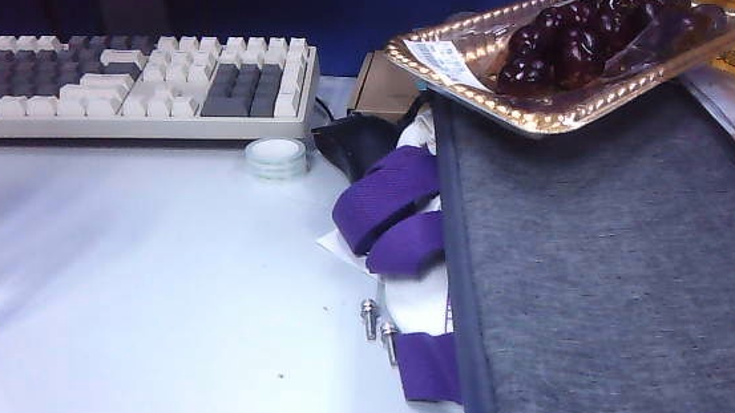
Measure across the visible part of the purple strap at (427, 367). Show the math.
Real span ~ 3.2 cm
Opposite edges: (423, 333), (432, 400)
Span in pixels = sqrt((432 - 423)**2 + (400 - 333)**2) = 68 px
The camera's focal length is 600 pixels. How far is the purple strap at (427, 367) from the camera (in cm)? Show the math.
Depth = focal length * real span / span in pixels = 600 * 3.2 / 68 = 28.2 cm
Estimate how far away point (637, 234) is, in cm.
27.9
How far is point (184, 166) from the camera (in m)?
0.482
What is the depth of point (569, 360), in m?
0.215
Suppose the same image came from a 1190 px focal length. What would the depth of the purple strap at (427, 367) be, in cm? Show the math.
Depth = focal length * real span / span in pixels = 1190 * 3.2 / 68 = 56.0 cm
